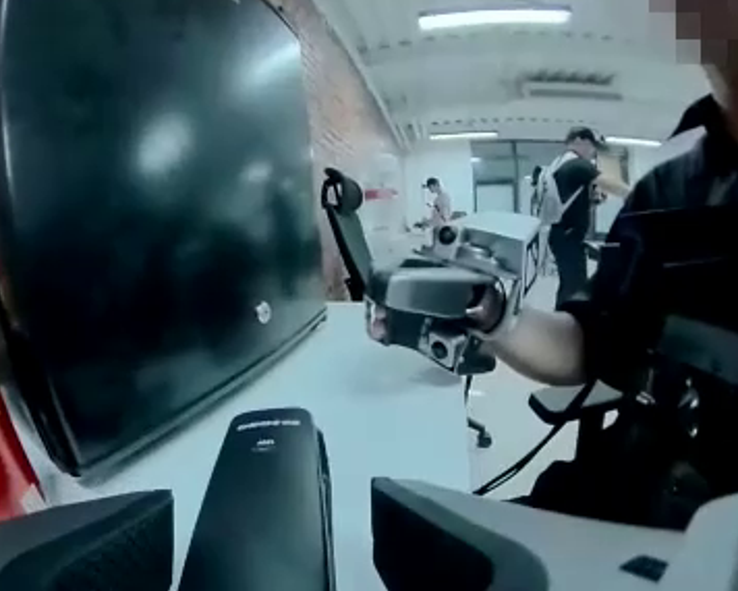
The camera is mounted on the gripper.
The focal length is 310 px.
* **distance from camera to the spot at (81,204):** 12.9 cm.
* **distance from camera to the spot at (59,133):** 11.2 cm.
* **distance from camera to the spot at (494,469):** 125.1 cm.
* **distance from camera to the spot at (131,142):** 16.0 cm.
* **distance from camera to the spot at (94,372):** 13.4 cm.
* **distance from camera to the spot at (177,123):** 19.8 cm.
